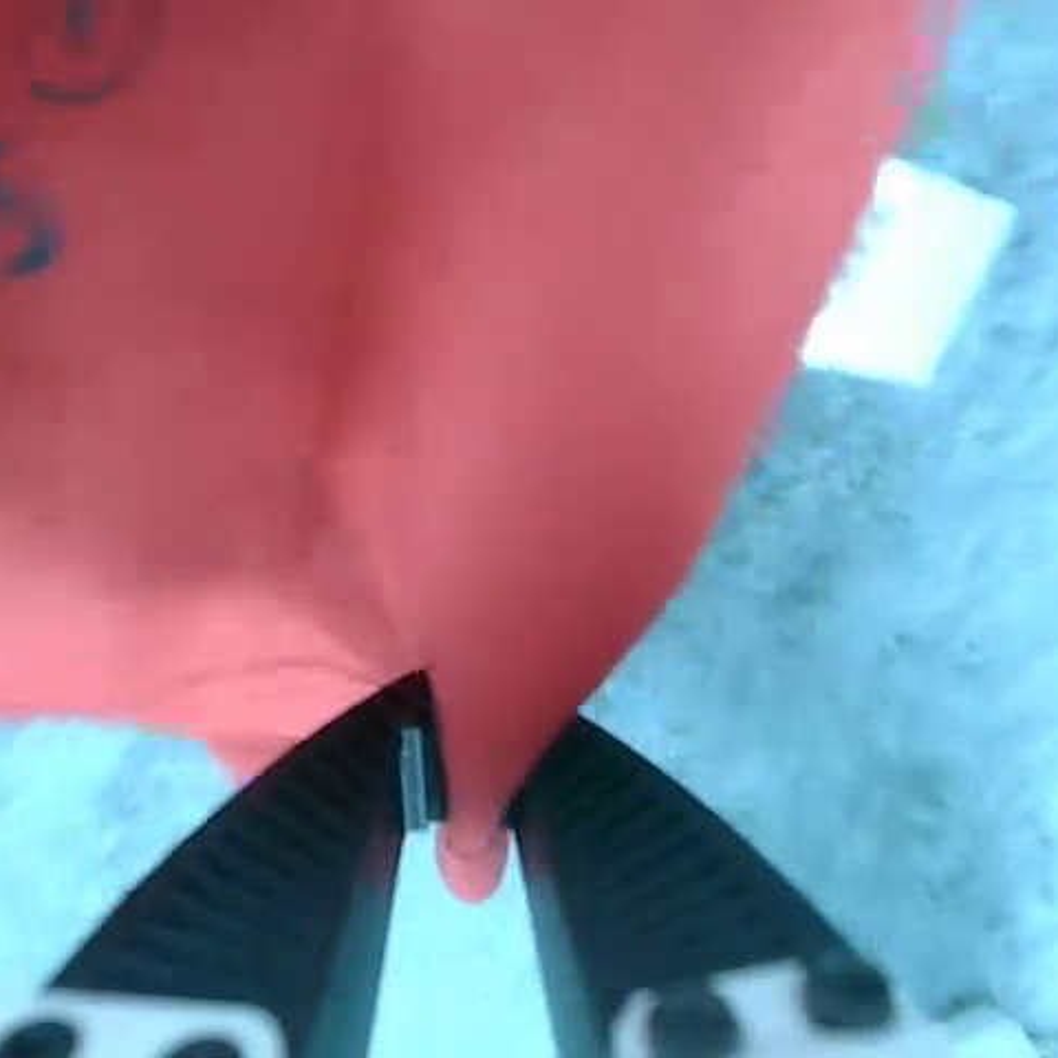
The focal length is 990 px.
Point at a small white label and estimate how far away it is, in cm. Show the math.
Position in the image: (929, 241)
Edges: (868, 376), (952, 182)
Size in the image = sqrt((952 - 868)^2 + (376 - 182)^2) = 211 px
Actual size: about 2.6 cm
Depth = focal length * actual size / size in the image = 990 * 2.6 / 211 = 12.2 cm
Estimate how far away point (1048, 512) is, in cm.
15.4
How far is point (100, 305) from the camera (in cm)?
11.0
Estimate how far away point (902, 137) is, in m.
0.115
